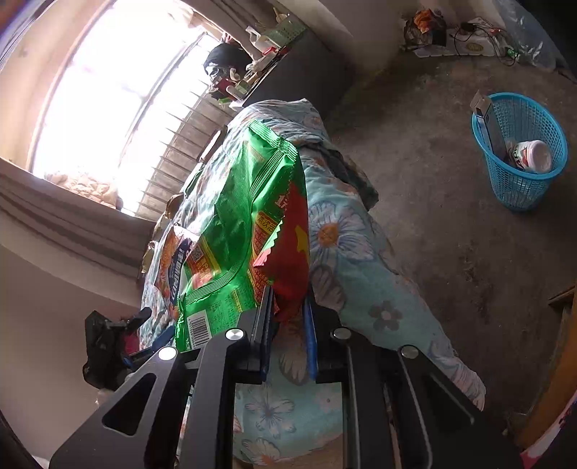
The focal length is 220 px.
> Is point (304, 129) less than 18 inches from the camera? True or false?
true
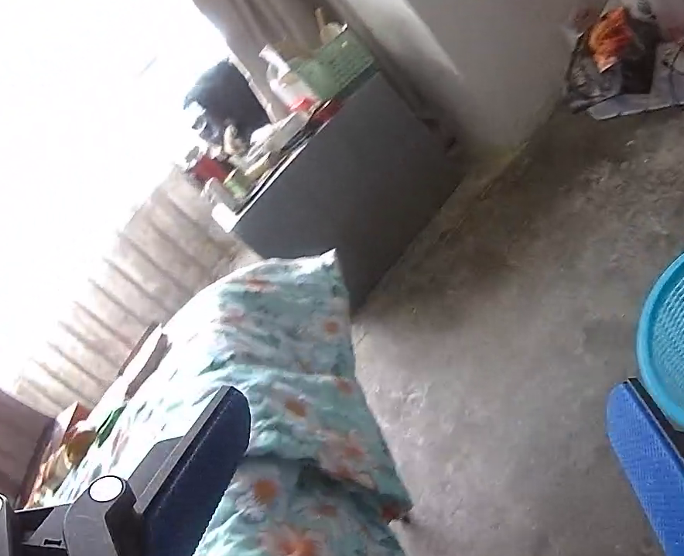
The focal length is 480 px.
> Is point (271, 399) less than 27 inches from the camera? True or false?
true
